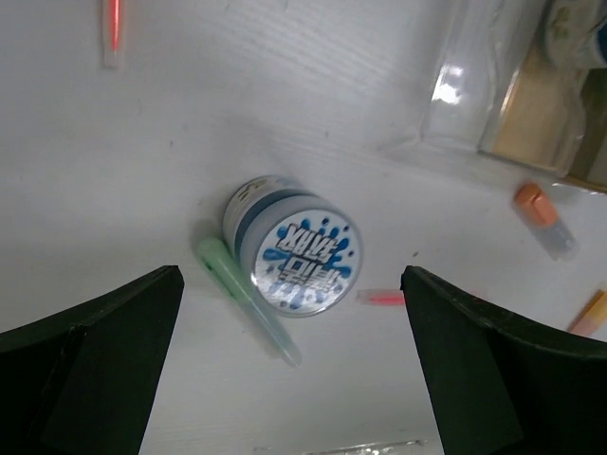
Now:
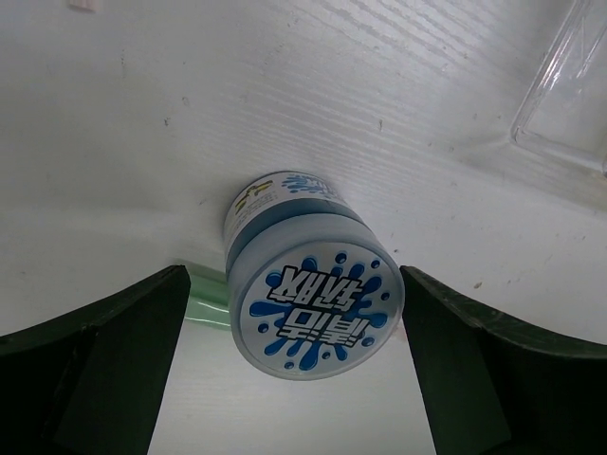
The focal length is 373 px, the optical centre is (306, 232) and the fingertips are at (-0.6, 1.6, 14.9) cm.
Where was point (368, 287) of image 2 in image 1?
[340, 246]
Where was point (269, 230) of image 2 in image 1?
[274, 205]
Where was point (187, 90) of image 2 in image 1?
[186, 119]
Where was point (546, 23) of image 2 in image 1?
[430, 58]
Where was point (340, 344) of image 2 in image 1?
[319, 289]
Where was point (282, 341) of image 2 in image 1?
[280, 283]
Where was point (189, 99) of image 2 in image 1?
[187, 125]
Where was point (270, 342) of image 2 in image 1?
[273, 283]
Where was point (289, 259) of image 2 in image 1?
[293, 219]
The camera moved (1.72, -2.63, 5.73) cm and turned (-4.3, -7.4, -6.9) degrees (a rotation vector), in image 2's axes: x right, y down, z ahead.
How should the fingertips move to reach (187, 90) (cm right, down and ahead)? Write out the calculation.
Match in image 1: (186, 119)
Lens distortion: small
Without the rotation = (186, 119) rotated by (4.3, 7.4, 6.9) degrees = (251, 81)
Parallax in x = 251 - 187 = 64 px
Pixels from centre = 251 - 306 = -55 px
Depth = (focal length * move right - pixels from centre * move ahead) / parallax = (373 * 1.72 - (-55) * 5.73) / 64 = (641.56 - (-315.15)) / 64 = 956.71 / 64 = 14.9 cm
Right of the camera = (x - centre x) * depth / focal length = (187 - 306) * 14.9 / 373 = -4.8 cm
Down from the camera = (y - centre y) * depth / focal length = (90 - 232) * 14.9 / 373 = -5.7 cm
Offset = (right, down, depth) - fingertips = (-4.8, -5.7, 14.9) - (-0.6, 1.6, 14.9) = (-4.2, -7.3, 0.0) cm
Is that point where the fingertips would close? no
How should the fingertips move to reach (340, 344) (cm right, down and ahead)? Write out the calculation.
Match in image 1: (319, 289)
Lens distortion: small
Without the rotation = (319, 289) rotated by (4.3, 7.4, 6.9) degrees = (362, 265)
Parallax in y = 265 - 344 = -79 px
Pixels from centre = 265 - 232 = 33 px
Depth = (focal length * move down - pixels from centre * move ahead) / parallax = (373 * (-2.63) - 33 * 5.73) / (-79) = (-980.99 - 189.09) / (-79) = -1170.08 / (-79) = 14.8 cm
Right of the camera = (x - centre x) * depth / focal length = (340 - 306) * 14.8 / 373 = 1.3 cm
Down from the camera = (y - centre y) * depth / focal length = (344 - 232) * 14.8 / 373 = 4.4 cm
Offset = (right, down, depth) - fingertips = (1.3, 4.4, 14.8) - (-0.6, 1.6, 14.9) = (1.9, 2.8, -0.1) cm
Is that point where the fingertips would close? maybe
